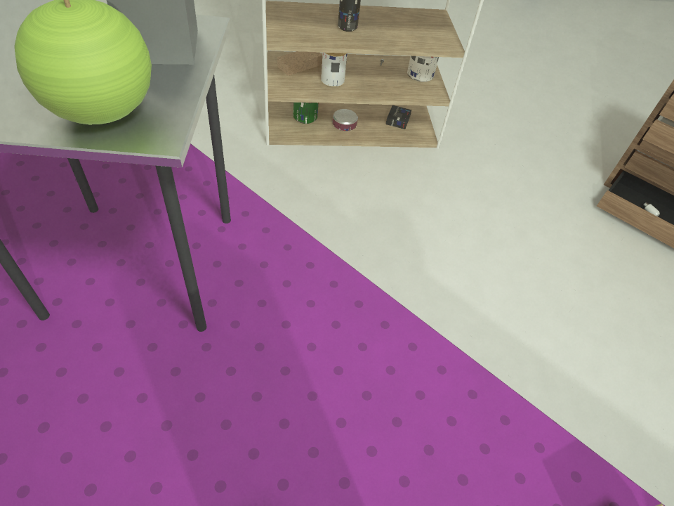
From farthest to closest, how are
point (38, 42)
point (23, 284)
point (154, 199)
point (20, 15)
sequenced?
1. point (154, 199)
2. point (23, 284)
3. point (20, 15)
4. point (38, 42)

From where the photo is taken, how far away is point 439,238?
4.784 feet

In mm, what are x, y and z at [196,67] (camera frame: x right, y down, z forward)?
(-93, -122, 334)

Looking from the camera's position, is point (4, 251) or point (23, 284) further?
point (23, 284)

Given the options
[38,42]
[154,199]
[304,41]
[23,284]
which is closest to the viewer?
[38,42]

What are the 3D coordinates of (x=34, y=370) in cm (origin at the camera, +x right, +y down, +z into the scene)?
(-24.6, 9.5, 41.2)

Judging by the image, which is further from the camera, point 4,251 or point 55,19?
point 4,251

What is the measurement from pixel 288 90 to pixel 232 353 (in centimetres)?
126.2

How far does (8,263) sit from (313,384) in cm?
25.3

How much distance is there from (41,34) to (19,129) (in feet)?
0.21

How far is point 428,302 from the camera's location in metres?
1.31

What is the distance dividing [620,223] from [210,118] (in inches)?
59.03

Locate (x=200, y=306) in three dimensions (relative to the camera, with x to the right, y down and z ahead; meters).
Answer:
(-0.113, 0.044, 0.419)

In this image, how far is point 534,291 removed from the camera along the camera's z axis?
1366mm

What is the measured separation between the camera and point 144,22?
31.2cm

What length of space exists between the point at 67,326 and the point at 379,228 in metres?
1.09

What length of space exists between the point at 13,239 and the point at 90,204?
0.08 m

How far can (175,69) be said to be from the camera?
331 mm

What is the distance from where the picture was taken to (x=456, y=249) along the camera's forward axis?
4.718ft

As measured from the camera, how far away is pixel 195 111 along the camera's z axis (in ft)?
1.00

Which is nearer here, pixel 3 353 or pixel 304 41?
pixel 3 353

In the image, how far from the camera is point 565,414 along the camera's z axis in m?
1.15

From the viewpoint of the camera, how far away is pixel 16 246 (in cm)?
48.8
